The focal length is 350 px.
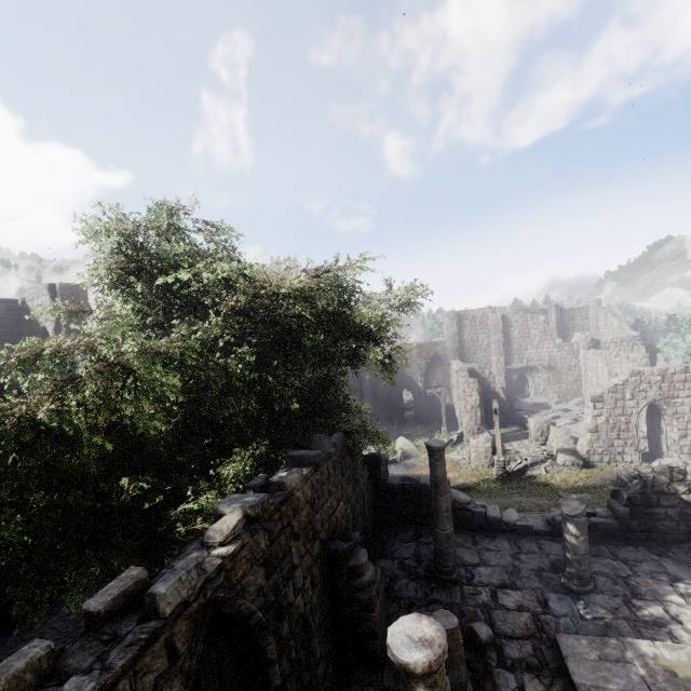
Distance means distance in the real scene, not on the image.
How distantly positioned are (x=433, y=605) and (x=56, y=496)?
9.34 metres

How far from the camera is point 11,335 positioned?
19844mm

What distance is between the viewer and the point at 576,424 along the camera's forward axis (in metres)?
31.1

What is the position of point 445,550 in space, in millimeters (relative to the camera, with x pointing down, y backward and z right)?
(5936, -10023, 2897)

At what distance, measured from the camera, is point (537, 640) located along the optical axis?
7910mm

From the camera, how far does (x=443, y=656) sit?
339 centimetres

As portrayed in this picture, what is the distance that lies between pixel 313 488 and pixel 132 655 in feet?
14.9

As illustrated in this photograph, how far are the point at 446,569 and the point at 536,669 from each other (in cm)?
300

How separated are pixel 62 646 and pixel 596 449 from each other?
26.9 m

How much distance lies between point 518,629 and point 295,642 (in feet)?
19.0

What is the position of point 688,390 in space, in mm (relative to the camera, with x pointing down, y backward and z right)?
(2646, -20406, 20247)

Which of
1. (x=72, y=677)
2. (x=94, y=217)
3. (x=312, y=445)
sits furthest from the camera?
(x=312, y=445)

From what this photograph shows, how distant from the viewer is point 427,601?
30.8ft

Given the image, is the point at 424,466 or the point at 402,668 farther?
the point at 424,466

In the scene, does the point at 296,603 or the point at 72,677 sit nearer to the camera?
the point at 72,677

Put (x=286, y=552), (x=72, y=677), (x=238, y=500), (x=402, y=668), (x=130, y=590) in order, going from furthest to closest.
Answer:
(x=286, y=552) > (x=238, y=500) > (x=130, y=590) > (x=402, y=668) > (x=72, y=677)

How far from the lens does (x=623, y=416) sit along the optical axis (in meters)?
21.2

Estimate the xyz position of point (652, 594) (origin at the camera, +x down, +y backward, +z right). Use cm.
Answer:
(638, -885, 787)

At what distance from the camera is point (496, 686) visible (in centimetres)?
698

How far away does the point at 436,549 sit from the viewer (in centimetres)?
1018

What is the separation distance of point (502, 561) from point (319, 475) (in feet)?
23.7

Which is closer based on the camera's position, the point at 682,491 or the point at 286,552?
the point at 286,552

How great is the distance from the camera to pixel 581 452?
2205 cm
